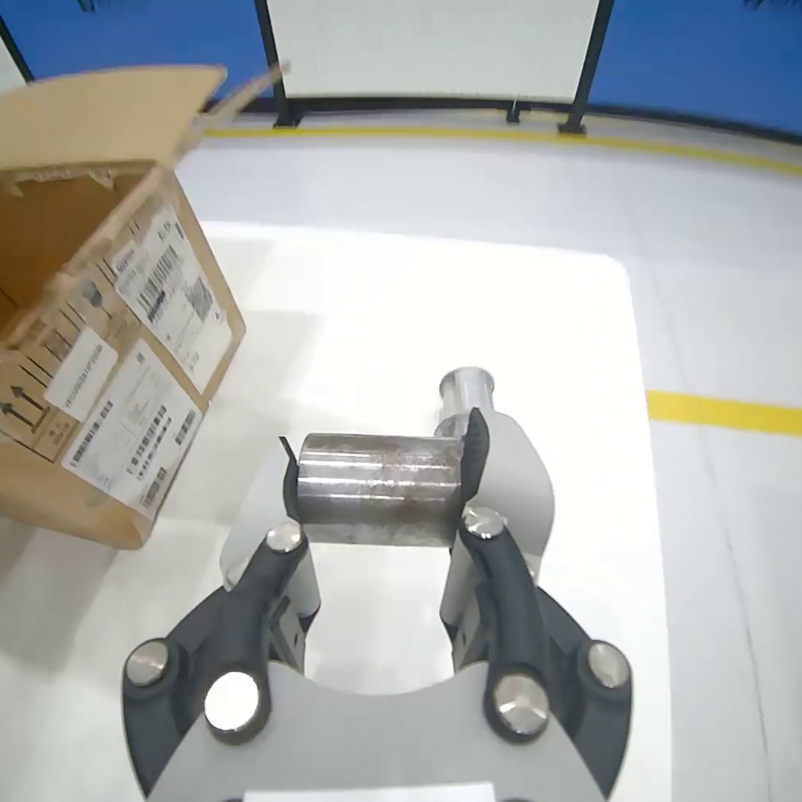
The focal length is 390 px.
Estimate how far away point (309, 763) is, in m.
0.052
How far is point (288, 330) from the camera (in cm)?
39.5
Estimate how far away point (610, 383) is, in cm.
34.6
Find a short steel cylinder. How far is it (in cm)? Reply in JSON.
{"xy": [376, 499], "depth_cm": 11.1}
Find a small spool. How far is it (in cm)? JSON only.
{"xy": [468, 388], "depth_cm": 29.3}
